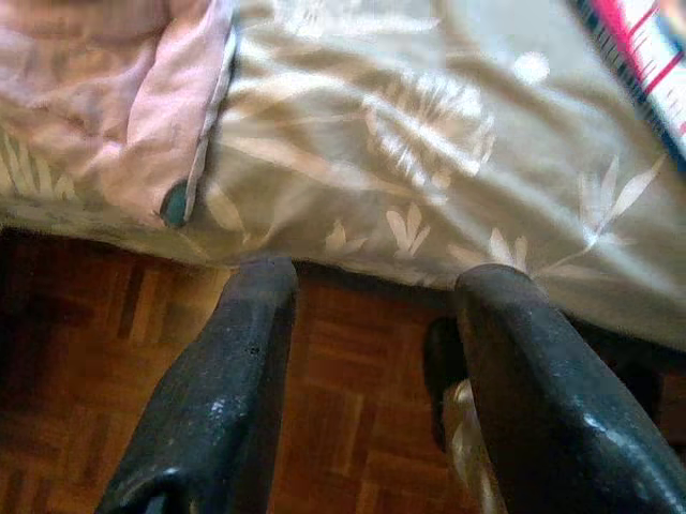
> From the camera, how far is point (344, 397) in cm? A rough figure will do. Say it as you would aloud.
sixty-nine centimetres
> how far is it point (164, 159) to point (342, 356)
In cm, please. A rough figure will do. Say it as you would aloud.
forty-nine centimetres
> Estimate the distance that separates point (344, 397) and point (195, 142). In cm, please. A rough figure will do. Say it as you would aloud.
fifty-two centimetres
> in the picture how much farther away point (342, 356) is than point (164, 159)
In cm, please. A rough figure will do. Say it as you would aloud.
forty-two centimetres
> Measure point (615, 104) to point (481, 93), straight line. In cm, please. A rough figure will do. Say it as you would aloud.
eight centimetres
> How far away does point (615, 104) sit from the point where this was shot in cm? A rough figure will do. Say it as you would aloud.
twenty-five centimetres
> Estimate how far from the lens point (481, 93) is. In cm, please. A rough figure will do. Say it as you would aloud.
twenty-six centimetres
